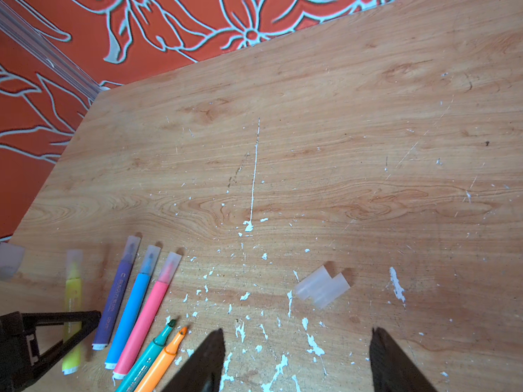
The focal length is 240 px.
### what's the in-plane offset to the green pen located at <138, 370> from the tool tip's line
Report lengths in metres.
0.166 to the left; 0.172 down

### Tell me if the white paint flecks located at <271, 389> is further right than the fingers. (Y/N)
N

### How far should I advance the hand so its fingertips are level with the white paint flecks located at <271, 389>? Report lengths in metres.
0.059

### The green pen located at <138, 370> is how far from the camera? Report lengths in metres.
0.251

